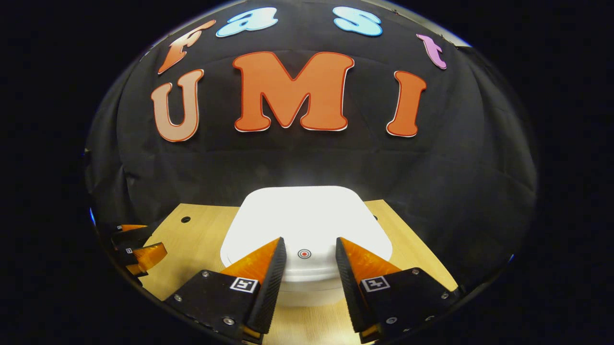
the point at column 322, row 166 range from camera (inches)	20.4
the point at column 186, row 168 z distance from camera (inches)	18.7
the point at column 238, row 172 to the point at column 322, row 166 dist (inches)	11.7
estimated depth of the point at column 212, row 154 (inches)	17.8
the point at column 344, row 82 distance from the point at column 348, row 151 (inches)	9.9
